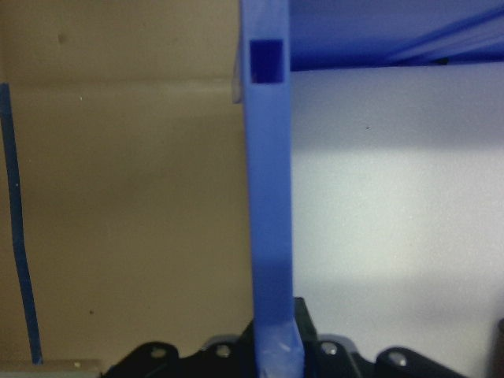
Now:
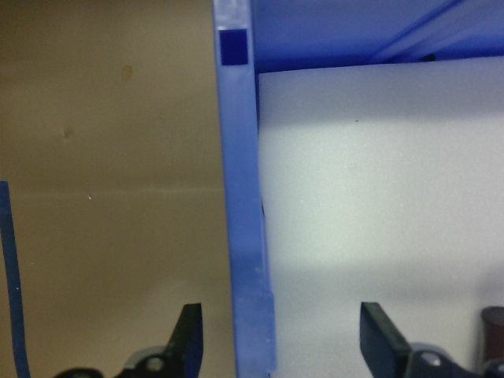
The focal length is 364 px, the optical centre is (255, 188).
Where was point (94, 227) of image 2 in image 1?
[86, 126]
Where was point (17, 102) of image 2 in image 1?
[17, 9]
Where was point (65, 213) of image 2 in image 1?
[59, 113]
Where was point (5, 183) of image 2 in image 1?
[6, 85]
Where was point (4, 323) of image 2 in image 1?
[4, 217]
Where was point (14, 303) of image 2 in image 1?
[14, 198]
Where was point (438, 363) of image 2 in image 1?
on the gripper
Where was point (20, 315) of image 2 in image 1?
[19, 210]
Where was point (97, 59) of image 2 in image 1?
out of view
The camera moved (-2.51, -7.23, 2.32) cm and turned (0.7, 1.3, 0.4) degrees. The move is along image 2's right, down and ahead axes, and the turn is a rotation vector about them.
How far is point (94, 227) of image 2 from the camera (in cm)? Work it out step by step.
In image 1: (86, 126)
Lens distortion: small
Corrected for the turn = (86, 126) rotated by (-0.7, -1.3, -0.4) degrees = (76, 131)
Shift in y = 131 − 227 = -96 px
Pixels from centre = 131 − 188 = -57 px
Depth = (focal length × move down − pixels from centre × move ahead) ÷ shift = (364 × (-7.23) − (-57) × 2.32) ÷ (-96) = (-2631.72 − (-132.24)) ÷ (-96) = -2499.48 ÷ (-96) = 26.0 cm
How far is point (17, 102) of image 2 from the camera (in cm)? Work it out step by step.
In image 1: (17, 9)
Lens distortion: small
Corrected for the turn = (17, 9) rotated by (-0.7, -1.3, -0.4) degrees = (5, 14)
Shift in y = 14 − 102 = -88 px
Pixels from centre = 14 − 188 = -174 px
Depth = (focal length × move down − pixels from centre × move ahead) ÷ shift = (364 × (-7.23) − (-174) × 2.32) ÷ (-88) = (-2631.72 − (-403.68)) ÷ (-88) = -2228.04 ÷ (-88) = 25.3 cm
